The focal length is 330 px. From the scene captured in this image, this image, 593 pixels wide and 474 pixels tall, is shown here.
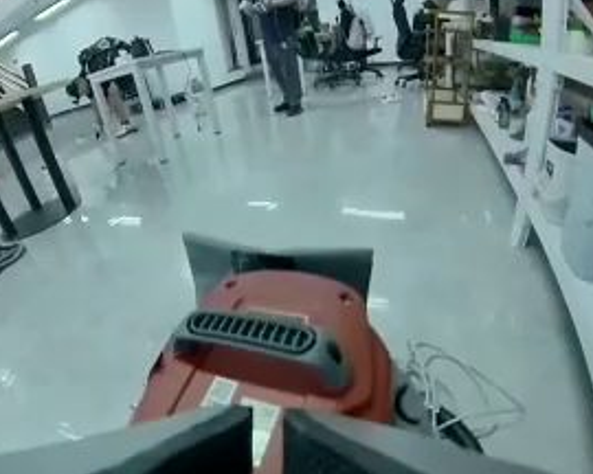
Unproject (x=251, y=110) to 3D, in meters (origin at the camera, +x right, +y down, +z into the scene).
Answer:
(-0.511, -1.474, 3.690)

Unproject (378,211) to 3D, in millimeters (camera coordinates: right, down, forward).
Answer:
(335, -103, 1329)

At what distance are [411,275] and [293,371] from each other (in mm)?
813

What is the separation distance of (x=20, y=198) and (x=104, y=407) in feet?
8.33

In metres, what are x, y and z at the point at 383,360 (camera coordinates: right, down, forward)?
(0.074, 0.104, 0.266)

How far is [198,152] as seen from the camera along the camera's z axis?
2469mm

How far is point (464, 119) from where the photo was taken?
223.4 centimetres

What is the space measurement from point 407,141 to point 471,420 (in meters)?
1.83

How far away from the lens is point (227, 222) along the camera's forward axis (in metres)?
1.41

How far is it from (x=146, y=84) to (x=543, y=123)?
2.26 m

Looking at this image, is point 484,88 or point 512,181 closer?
point 512,181

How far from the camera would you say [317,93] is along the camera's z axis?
4.20m

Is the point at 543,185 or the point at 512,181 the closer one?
the point at 543,185

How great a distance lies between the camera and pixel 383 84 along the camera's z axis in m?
4.40

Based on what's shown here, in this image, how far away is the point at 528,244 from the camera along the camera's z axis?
1021mm

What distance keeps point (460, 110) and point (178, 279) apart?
229.6 centimetres

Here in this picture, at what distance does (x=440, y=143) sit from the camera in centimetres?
197.8

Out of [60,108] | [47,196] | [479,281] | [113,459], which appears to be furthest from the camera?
[60,108]

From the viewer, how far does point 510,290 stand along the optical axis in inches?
33.86

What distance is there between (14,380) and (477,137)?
2.64 meters

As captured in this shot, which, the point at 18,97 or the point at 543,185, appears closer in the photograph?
the point at 543,185

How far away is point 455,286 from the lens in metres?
0.91

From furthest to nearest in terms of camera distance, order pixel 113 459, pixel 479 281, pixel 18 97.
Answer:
pixel 18 97, pixel 479 281, pixel 113 459
